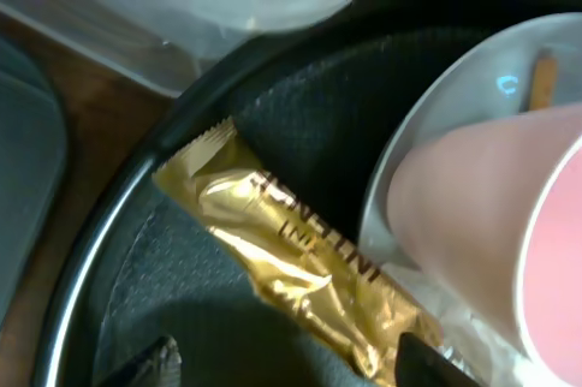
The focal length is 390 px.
- closest to fingertips between the pale plate seen at [470, 109] and the pink cup seen at [542, 254]: the pink cup
- L/R offset from the fingertips to the large round black tray seen at [87, 277]: left by 6.7cm
- forward gap from the jaw tips along the gripper's pointing direction to the large round black tray seen at [87, 277]: 3.6cm
- delta to the gold-brown wrapper seen at [302, 257] (gripper frame): right by 0.5cm, then up by 0.1cm, then forward by 4.3cm
